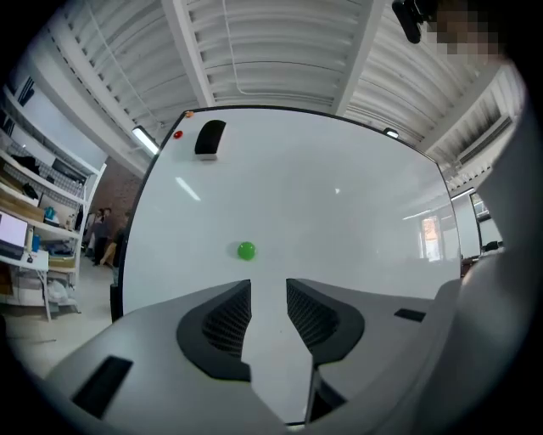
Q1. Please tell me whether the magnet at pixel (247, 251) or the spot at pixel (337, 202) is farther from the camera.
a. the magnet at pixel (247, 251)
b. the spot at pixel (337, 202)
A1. b. the spot at pixel (337, 202)

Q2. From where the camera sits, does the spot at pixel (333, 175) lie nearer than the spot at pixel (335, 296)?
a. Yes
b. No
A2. b. No

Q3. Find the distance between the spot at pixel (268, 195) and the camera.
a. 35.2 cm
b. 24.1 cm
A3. b. 24.1 cm

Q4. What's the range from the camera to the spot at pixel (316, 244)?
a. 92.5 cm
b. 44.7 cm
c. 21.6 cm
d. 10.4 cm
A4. c. 21.6 cm

